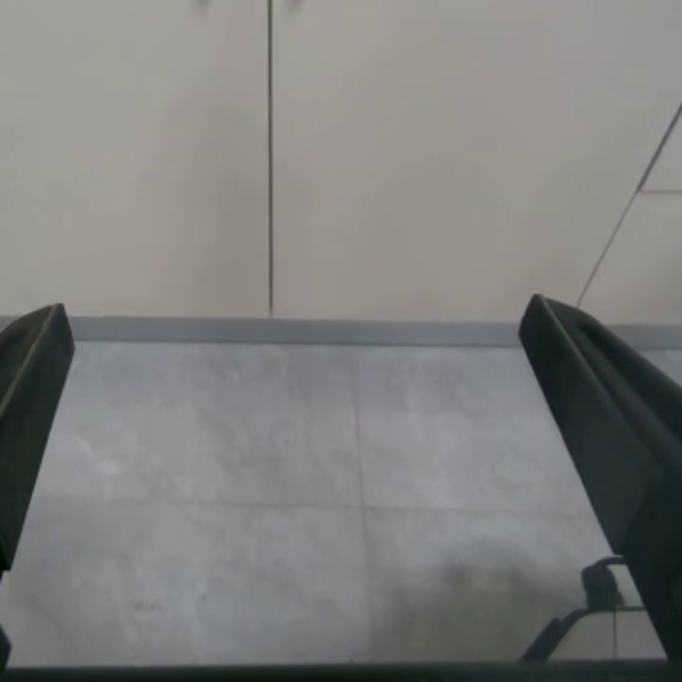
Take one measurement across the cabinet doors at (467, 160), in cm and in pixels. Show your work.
Actual size ≈ 41.8 cm
Opposite edges: (273, 160), (648, 160)
Size in pixels = 648 - 273 = 375 px
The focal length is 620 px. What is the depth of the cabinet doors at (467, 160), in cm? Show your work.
Depth = focal length * actual size / size in pixels = 620 * 41.8 / 375 = 69.1 cm
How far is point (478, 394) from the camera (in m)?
0.955
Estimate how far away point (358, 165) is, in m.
0.698
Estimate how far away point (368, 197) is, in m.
0.729
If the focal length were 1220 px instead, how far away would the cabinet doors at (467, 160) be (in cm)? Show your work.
Depth = focal length * actual size / size in pixels = 1220 * 41.8 / 375 = 136.0 cm
